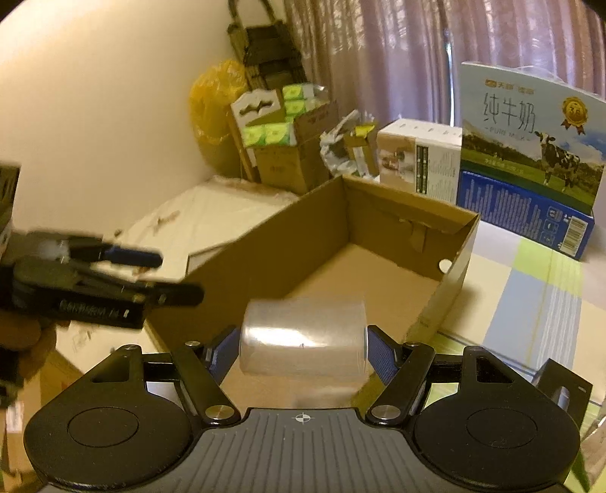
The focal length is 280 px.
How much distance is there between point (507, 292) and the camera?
33.6 cm

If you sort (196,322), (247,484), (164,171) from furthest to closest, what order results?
(164,171) > (196,322) > (247,484)

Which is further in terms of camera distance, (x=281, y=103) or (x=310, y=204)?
(x=281, y=103)

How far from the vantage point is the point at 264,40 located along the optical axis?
54.86 inches

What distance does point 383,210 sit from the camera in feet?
1.256

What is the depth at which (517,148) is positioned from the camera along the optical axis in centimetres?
33.6

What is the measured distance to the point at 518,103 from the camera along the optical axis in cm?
29.0

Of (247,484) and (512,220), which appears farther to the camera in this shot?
(512,220)

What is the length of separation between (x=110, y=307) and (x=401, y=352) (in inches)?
5.24

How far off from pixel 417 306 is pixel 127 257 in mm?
342

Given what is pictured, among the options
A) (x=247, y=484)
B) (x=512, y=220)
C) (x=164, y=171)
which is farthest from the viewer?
(x=164, y=171)

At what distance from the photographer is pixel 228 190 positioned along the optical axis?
4.676 feet

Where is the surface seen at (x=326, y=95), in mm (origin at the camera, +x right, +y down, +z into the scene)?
(121, -852, 1270)

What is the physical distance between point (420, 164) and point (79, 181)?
152.5 cm

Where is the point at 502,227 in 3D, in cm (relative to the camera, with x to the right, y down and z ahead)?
(37.6, -6.5, 43.4)

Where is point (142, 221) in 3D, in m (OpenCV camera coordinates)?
(-0.900, -0.226, 1.396)

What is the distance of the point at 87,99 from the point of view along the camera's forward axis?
0.925m

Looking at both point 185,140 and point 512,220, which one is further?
point 185,140

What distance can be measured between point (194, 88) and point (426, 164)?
1.316 m

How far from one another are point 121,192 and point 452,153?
4.996 feet

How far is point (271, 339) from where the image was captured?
0.133 metres

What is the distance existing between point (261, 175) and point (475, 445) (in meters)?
1.374

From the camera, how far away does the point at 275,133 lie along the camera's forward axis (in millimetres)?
1074
